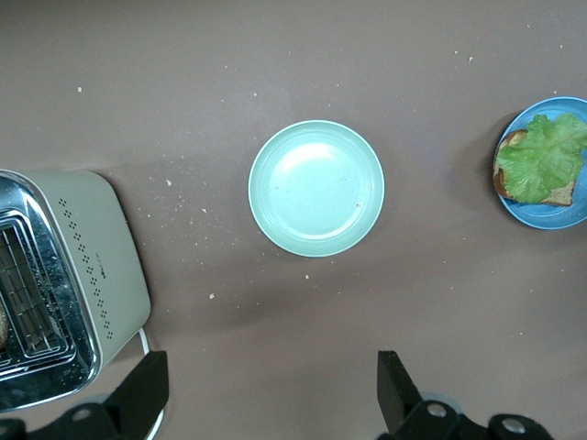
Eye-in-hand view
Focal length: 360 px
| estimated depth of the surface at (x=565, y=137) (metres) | 0.498 |
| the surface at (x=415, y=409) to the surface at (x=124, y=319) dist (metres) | 0.426 |
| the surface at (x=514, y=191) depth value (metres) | 0.506 |
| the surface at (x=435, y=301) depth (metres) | 0.575 |
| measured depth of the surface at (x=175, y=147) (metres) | 0.519 |
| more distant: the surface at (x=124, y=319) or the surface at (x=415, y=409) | surface at (x=124, y=319) |
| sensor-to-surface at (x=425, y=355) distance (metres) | 0.588 |
